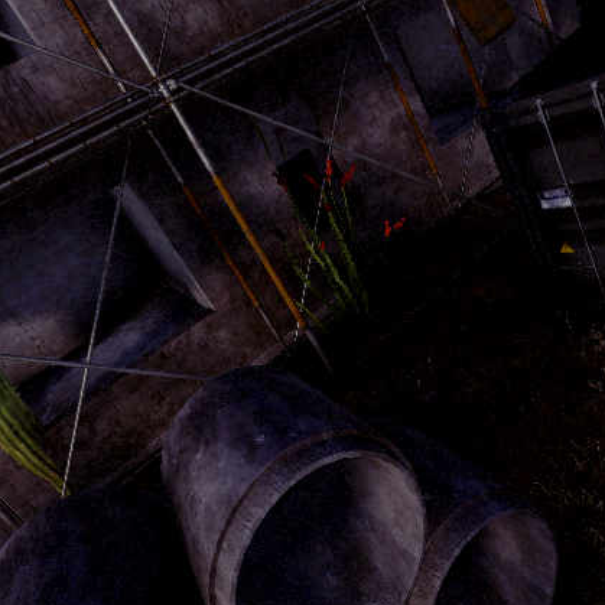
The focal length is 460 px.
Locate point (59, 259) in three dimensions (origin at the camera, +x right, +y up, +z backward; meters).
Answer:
(-6.84, 1.28, -12.87)

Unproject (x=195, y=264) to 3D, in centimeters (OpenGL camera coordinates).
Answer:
(-155, 57, -661)

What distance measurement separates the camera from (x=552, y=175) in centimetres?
444

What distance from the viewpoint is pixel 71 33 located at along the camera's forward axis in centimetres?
540

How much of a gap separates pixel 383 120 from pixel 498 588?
6.60 meters

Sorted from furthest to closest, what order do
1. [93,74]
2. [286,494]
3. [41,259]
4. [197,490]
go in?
1. [41,259]
2. [93,74]
3. [286,494]
4. [197,490]

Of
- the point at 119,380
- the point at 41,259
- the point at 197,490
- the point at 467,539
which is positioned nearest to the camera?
the point at 197,490

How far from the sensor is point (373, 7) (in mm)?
6947

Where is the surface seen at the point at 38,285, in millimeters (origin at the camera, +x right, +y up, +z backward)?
(-7333, 540, -12752)

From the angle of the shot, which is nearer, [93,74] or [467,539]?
[467,539]

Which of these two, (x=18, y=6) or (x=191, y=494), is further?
(x=18, y=6)

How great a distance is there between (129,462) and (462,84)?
15660 mm

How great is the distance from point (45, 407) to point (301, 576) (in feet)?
30.0

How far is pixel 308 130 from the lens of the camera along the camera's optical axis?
33.4 feet

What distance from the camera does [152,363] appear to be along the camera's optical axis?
21.6ft

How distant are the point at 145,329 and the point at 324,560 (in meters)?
9.41

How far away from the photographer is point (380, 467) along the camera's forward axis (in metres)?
2.87

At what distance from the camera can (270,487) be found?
2.22 meters

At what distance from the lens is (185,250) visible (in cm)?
651

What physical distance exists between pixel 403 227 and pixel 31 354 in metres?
10.9

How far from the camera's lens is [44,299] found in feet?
42.3

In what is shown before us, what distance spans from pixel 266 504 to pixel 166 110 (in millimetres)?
5530

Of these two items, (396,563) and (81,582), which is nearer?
(81,582)
